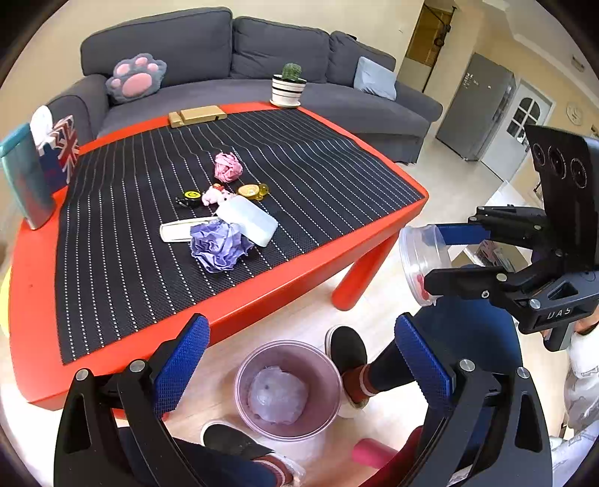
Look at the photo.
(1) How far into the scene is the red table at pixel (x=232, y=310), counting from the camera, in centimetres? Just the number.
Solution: 18.6
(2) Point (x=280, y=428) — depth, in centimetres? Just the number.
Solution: 42.7
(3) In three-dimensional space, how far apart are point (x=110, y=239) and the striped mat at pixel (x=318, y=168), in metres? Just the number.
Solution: 0.317
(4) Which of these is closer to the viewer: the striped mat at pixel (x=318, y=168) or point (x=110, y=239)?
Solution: point (x=110, y=239)
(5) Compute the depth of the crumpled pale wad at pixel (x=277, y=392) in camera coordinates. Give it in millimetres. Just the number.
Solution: 509
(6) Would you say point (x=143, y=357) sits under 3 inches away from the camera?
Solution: no
